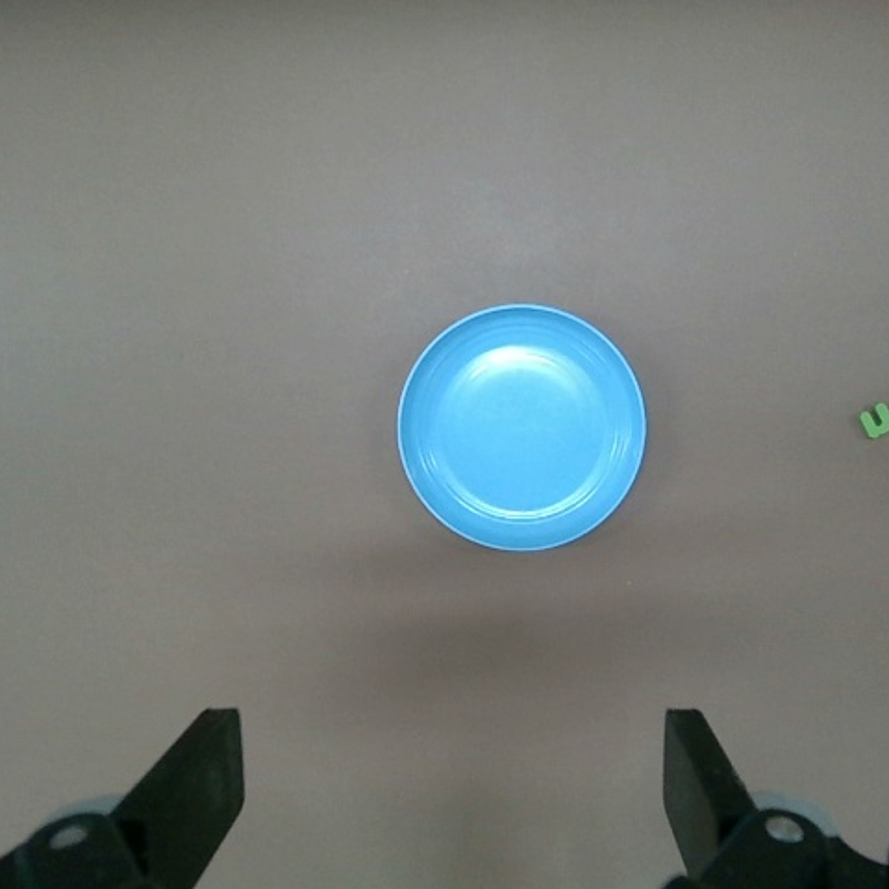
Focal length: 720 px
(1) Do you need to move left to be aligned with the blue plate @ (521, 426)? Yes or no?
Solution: No.
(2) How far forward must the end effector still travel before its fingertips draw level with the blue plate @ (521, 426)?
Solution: 43.3 cm.
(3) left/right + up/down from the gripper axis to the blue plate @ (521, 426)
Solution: Right: 2.7 cm / up: 4.6 cm.
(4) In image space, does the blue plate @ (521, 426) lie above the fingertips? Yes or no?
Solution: Yes.
